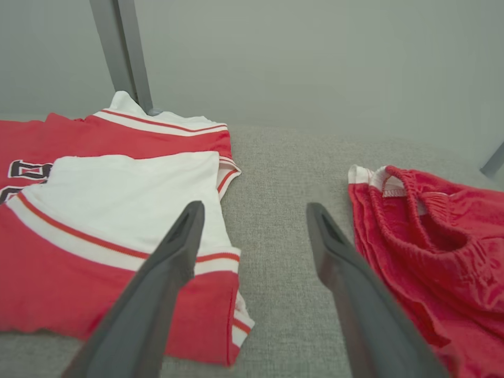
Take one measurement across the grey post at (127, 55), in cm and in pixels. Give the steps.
Actual size ≈ 7.9 cm
Edge pixels: (105, 61), (142, 52)
Apparent size = √((142 - 105)² + (61 - 52)²) = 38 px
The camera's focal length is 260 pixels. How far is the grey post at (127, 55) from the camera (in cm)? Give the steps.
Depth = focal length · actual size / apparent size = 260 · 7.9 / 38 = 54.1 cm
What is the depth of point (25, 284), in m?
0.141
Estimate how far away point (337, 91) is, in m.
0.566
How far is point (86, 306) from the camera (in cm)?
13.6
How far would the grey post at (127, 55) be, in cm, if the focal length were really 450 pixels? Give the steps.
Depth = focal length · actual size / apparent size = 450 · 7.9 / 38 = 93.6 cm
